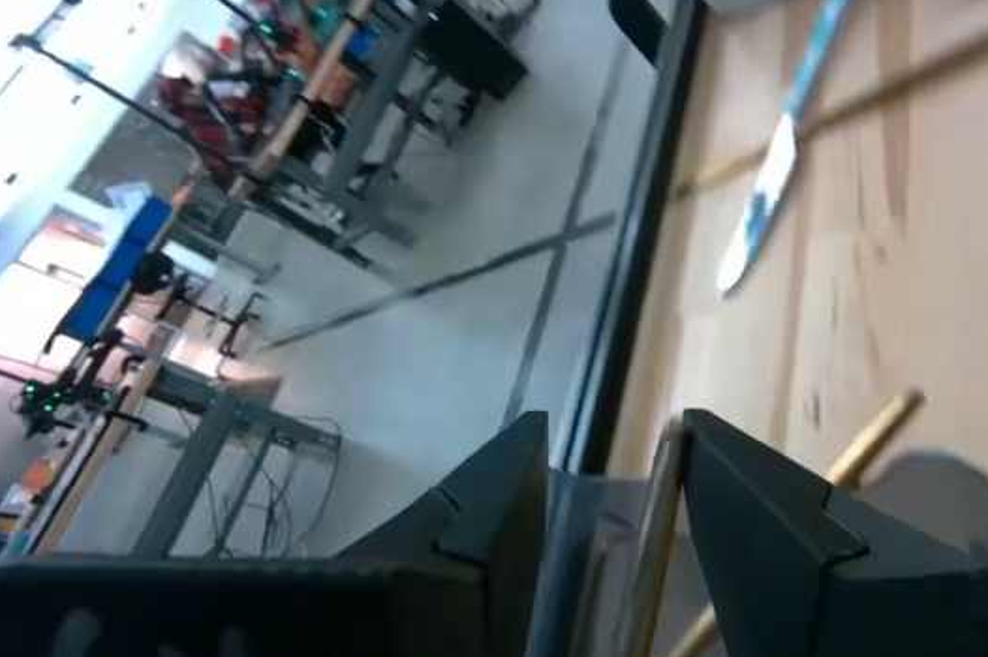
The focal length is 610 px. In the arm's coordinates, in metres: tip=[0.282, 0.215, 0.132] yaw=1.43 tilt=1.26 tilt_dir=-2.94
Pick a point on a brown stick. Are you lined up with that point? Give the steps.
Brown stick: at (833, 115)
Going straight down, the gripper lands at: (942, 624)
Error right in the picture ≈ 0.048 m, ignoring height (the point only appears left of the landing spot because of the viewpoint)
Error up in the picture ≈ 0.236 m
Picture right, in the arm's axes = (cos(yaw), sin(yaw)) = (cos(1.43), sin(1.43)) = (0.140, 0.990)
Picture up, in the arm's axes = (-sin(yaw), cos(yaw)) = (-0.990, 0.140)
Move = error right × picture right + error up × picture up = 0.048 × (0.140, 0.990) + 0.236 × (-0.990, 0.140) = (-0.227, 0.081) m
Target = tip + move = (0.282, 0.215) + (-0.227, 0.081) = (0.055, 0.296) m
Distance to move = √((-0.227)² + 0.081²) = 0.241 m
Lined up (within 0.02 m)? 0.241 ≥ 0.02, so no
